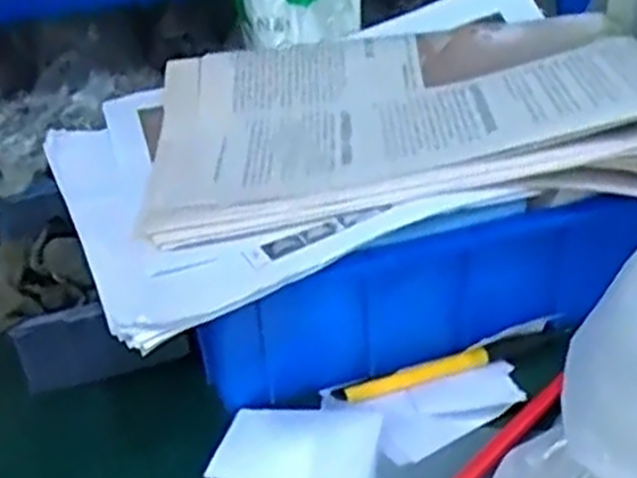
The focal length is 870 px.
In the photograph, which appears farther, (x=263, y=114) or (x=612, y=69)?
(x=263, y=114)

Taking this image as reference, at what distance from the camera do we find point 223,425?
1.455ft

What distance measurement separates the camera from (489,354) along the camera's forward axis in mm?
471

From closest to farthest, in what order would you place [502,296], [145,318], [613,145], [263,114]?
1. [145,318]
2. [613,145]
3. [502,296]
4. [263,114]

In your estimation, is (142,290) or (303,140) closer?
(142,290)

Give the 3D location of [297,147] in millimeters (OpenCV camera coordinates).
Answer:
(-12, -51, 481)

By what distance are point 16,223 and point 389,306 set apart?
245 millimetres

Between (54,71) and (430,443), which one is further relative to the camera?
(54,71)

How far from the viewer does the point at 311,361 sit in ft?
1.464

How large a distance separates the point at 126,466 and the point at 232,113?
215 millimetres

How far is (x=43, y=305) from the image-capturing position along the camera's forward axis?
18.06 inches

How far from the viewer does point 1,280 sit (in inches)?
18.84

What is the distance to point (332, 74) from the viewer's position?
1.758 feet

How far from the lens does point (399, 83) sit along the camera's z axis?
52.0 cm

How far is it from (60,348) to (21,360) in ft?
0.071

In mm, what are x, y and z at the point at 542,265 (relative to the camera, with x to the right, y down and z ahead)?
(116, 14, 450)

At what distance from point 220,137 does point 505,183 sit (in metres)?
0.175

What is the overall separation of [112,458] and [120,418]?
0.027m

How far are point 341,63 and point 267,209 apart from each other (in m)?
0.153

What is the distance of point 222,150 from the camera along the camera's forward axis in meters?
0.488

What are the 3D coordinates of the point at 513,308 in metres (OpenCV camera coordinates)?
(0.103, 0.037, 0.460)

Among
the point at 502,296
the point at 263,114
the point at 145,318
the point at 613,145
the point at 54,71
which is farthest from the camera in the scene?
the point at 54,71

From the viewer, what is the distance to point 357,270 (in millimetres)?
420
